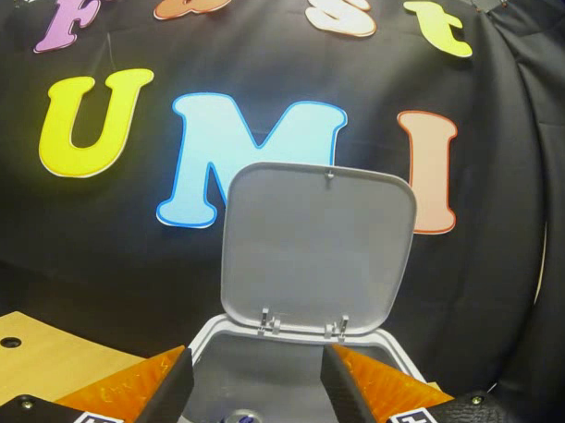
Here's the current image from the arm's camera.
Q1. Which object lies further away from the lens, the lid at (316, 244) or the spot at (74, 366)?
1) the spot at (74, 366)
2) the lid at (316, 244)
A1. 1

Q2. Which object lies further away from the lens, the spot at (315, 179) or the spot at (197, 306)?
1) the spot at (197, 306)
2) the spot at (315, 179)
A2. 1

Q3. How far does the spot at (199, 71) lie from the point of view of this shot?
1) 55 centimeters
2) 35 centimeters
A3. 1

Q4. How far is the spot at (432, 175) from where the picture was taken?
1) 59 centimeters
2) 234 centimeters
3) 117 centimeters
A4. 1

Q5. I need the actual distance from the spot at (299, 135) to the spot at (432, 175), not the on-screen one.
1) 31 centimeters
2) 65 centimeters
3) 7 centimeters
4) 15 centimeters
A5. 1

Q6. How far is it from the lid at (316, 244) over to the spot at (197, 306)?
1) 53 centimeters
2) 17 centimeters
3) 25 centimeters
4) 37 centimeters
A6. 4

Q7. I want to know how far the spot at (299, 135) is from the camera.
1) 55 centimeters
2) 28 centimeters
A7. 1

